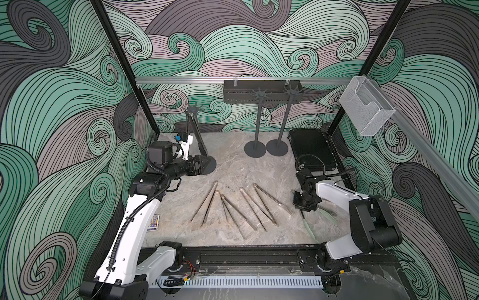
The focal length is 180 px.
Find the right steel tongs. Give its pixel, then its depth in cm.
(243, 196), 94.1 cm
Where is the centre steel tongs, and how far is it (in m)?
(230, 210), 0.897 m
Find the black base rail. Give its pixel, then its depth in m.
(312, 258), 0.750 m
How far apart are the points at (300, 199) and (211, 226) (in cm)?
42.8
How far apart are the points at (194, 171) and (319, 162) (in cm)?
57.7
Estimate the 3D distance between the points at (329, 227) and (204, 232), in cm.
58.2
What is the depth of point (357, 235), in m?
0.47
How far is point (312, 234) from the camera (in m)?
0.79
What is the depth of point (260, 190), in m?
0.96
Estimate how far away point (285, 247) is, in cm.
82.1
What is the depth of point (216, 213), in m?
0.88
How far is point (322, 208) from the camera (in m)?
0.89
